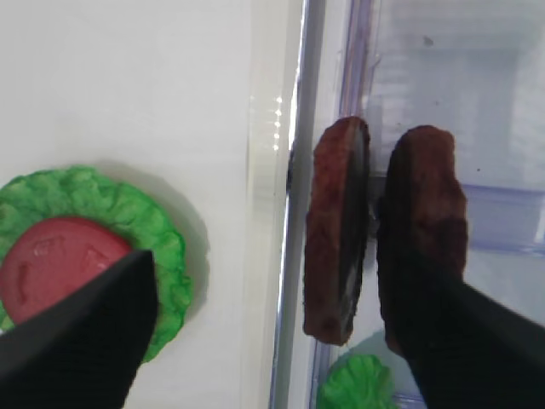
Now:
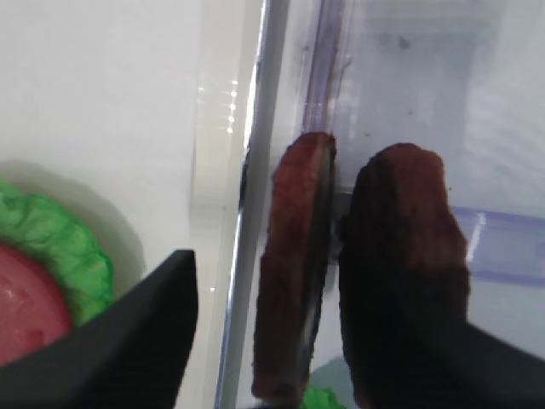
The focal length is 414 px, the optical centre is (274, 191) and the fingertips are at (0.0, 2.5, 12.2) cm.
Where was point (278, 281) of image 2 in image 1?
[320, 230]
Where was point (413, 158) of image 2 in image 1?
[428, 136]
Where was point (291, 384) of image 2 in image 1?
[336, 318]
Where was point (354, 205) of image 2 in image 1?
[387, 186]
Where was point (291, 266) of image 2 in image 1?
[330, 218]
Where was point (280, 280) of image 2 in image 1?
[322, 229]
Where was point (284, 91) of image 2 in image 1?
[323, 91]
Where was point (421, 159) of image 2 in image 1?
[435, 136]
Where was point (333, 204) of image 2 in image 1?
[369, 185]
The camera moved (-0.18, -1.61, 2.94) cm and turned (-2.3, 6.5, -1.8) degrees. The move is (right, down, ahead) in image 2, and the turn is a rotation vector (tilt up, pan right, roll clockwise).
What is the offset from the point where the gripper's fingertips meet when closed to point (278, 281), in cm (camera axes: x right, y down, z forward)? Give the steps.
Match in image 1: (320, 230)
Lens distortion: small
Without the rotation = (320, 230) rotated by (2.3, -6.5, 1.8) degrees = (272, 214)
Shift in y = 214 − 281 = -67 px
Pixels from centre = 214 − 191 = 23 px
Depth = (focal length × move down − pixels from centre × move ahead) ÷ shift = (414 × (-1.61) − 23 × 2.94) ÷ (-67) = (-666.54 − 67.62) ÷ (-67) = -734.16 ÷ (-67) = 11.0 cm
Right of the camera = (x − centre x) × depth ÷ focal length = (278 − 274) × 11.0 ÷ 414 = 0.1 cm
Down from the camera = (y − centre y) × depth ÷ focal length = (281 − 191) × 11.0 ÷ 414 = 2.4 cm
Offset = (right, down, depth) − fingertips = (0.1, 2.4, 11.0) − (0.0, 2.5, 12.2) = (0.1, -0.1, -1.2) cm
Between the fingers? yes
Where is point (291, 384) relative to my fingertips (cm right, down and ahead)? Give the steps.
Match in image 1: (336, 318)
Lens distortion: small
Without the rotation = (336, 318) rotated by (2.3, -6.5, 1.8) degrees = (284, 300)
Shift in y = 300 − 384 = -84 px
Pixels from centre = 300 − 191 = 109 px
Depth = (focal length × move down − pixels from centre × move ahead) ÷ shift = (414 × (-1.61) − 109 × 2.94) ÷ (-84) = (-666.54 − 320.46) ÷ (-84) = -987 ÷ (-84) = 11.8 cm
Right of the camera = (x − centre x) × depth ÷ focal length = (291 − 274) × 11.8 ÷ 414 = 0.5 cm
Down from the camera = (y − centre y) × depth ÷ focal length = (384 − 191) × 11.8 ÷ 414 = 5.5 cm
Offset = (right, down, depth) − fingertips = (0.5, 5.5, 11.8) − (0.0, 2.5, 12.2) = (0.5, 3.0, -0.4) cm
Between the fingers? no
